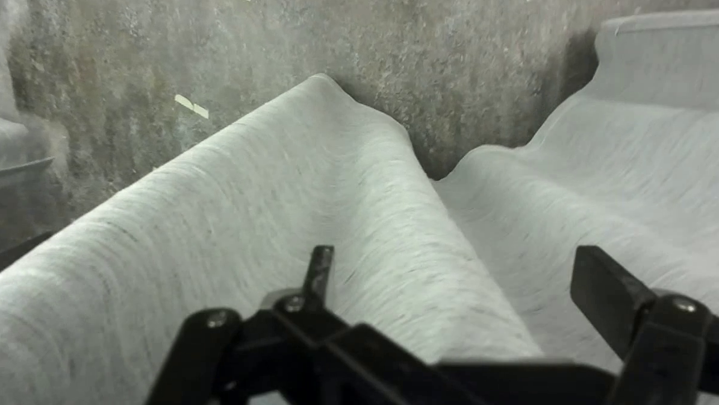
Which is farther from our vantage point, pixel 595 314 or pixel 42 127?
pixel 42 127

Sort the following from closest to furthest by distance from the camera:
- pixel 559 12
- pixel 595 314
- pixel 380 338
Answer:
pixel 380 338 → pixel 595 314 → pixel 559 12

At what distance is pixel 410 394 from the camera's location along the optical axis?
7.8 centimetres

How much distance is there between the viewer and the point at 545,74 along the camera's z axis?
1354mm

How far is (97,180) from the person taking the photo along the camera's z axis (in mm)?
1583

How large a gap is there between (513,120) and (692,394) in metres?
1.42

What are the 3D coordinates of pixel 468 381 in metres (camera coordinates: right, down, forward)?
(0.022, 0.037, 0.090)

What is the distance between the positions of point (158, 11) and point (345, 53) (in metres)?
0.61

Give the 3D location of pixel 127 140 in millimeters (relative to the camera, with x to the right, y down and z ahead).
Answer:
(-798, -213, 1536)

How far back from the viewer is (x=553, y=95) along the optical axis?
1368mm

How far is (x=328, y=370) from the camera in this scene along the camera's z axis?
0.09 metres

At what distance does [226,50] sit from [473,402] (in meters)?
1.52

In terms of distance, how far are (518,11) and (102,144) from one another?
56.42 inches

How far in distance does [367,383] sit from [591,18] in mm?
1511

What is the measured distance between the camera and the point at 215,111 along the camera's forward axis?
1.48 meters

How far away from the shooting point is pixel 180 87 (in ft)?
4.83

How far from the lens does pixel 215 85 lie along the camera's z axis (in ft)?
4.79

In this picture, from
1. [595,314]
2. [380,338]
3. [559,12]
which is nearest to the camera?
[380,338]

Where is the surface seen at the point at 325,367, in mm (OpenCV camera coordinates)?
(-7, 35, 94)

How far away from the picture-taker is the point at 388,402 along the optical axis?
0.256ft

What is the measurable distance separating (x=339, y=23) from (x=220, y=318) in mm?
1392

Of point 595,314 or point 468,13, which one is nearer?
point 595,314

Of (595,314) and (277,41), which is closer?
(595,314)
